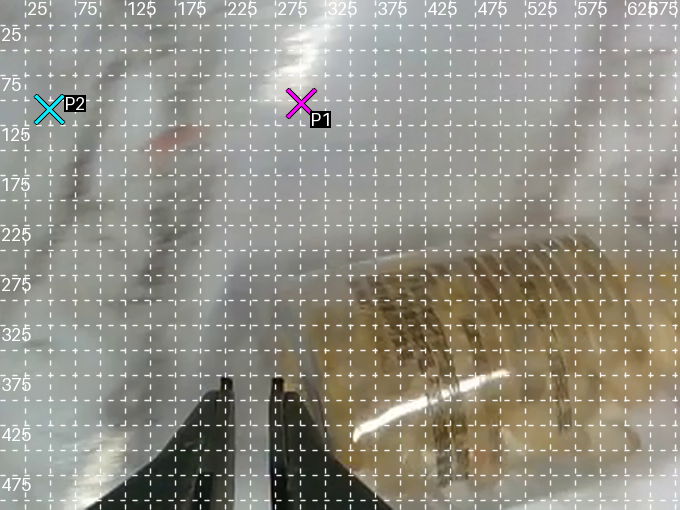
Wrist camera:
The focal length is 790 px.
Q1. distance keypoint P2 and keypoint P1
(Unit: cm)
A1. 4.9 cm

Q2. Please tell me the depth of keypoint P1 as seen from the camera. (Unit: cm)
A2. 15.9 cm

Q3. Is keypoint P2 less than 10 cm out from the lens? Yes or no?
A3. No

